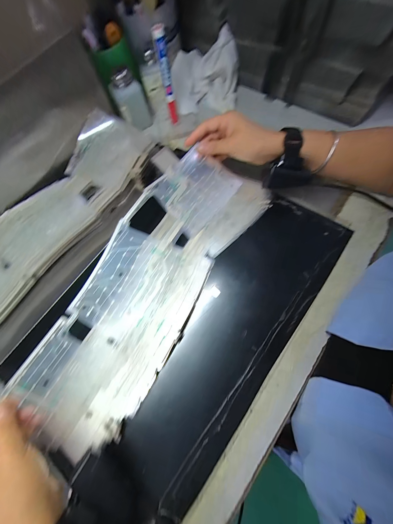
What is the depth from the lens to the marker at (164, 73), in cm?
38.6
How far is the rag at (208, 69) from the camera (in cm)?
41.6
